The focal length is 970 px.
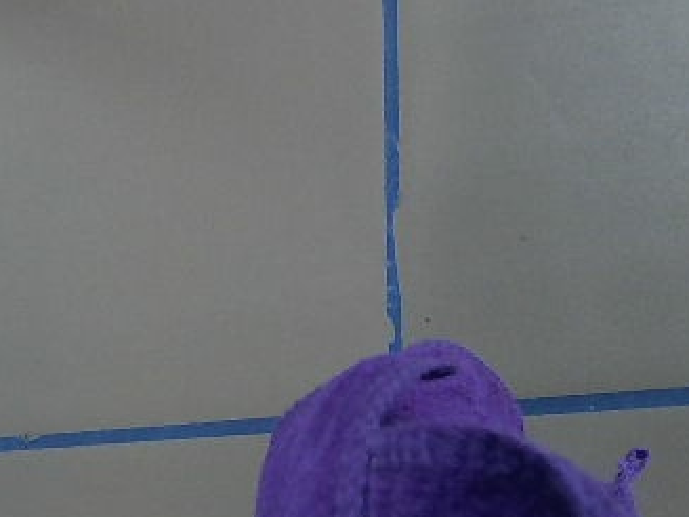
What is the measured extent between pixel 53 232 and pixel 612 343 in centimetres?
40.0

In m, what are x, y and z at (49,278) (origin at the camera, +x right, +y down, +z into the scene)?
(-0.210, 0.014, 0.693)

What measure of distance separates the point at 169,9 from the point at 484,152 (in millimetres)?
273

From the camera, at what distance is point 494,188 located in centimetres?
59.0

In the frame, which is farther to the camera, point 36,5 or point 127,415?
point 36,5

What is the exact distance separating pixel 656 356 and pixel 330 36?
303 mm

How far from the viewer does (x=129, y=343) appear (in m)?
0.654

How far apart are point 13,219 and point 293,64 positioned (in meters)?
0.238

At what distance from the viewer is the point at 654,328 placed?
0.533 m

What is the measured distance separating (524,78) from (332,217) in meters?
0.146

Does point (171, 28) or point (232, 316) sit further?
point (171, 28)

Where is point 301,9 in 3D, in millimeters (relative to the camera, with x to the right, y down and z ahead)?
(-30, -171, 678)

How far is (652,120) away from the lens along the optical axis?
0.567 metres

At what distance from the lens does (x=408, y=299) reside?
590 millimetres

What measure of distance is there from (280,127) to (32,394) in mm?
251

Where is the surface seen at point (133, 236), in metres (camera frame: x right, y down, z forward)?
(-0.146, -0.015, 0.677)

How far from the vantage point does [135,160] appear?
694mm

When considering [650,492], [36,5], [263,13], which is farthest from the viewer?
[36,5]

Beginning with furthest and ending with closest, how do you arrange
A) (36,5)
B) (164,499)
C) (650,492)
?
(36,5) → (164,499) → (650,492)

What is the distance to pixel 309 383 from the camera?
598 mm

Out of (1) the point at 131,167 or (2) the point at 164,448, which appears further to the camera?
(1) the point at 131,167

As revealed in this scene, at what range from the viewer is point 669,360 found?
0.526 m

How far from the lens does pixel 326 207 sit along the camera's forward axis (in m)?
0.628
